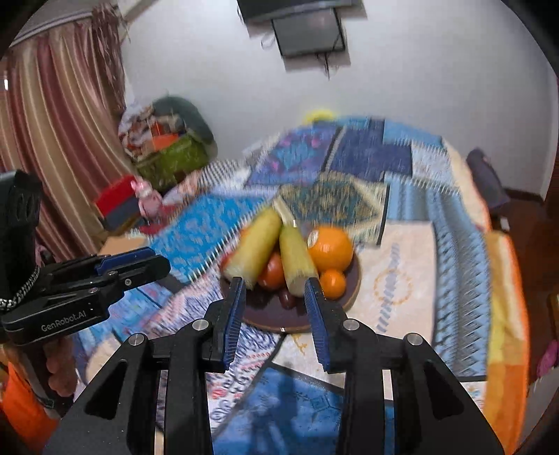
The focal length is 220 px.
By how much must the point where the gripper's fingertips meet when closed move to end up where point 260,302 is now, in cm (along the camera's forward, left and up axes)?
(13.9, 1.7, -5.4)

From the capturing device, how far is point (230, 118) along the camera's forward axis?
1466 mm

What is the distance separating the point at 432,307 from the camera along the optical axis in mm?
199

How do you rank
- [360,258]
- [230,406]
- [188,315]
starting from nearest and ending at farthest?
[230,406] < [188,315] < [360,258]

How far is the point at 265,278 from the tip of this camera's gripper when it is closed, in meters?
0.137

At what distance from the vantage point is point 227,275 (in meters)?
0.233

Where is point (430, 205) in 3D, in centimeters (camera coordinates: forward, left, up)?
(34.7, -31.7, 5.4)

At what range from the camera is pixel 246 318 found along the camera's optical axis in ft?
0.776

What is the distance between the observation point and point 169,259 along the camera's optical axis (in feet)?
1.222

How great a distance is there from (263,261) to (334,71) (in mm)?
1333

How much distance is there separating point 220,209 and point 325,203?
236mm

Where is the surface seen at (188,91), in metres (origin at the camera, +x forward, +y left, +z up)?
(1.383, 0.687, 1.135)

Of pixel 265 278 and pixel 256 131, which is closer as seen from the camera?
pixel 265 278

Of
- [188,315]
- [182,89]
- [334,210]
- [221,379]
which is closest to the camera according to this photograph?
[221,379]

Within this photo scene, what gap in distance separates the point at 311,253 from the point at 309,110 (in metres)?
1.306

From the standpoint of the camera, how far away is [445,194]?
0.352 meters

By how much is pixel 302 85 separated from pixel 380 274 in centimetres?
133.6

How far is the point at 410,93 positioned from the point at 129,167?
2102 mm

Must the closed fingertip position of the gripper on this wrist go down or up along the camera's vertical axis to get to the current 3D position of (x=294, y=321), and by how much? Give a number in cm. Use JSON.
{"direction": "down", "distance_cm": 6.5}

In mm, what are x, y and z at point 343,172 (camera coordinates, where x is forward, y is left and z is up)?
(460, -161, 137)

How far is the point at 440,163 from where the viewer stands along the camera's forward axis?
16.03 inches

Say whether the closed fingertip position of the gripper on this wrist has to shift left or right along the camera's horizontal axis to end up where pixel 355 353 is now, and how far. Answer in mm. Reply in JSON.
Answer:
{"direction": "right", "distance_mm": 27}

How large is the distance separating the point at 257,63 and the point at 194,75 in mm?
541

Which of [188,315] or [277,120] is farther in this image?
[277,120]

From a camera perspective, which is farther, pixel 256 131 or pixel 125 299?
pixel 256 131

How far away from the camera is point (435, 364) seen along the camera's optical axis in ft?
0.157

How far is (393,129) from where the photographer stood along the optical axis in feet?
1.735
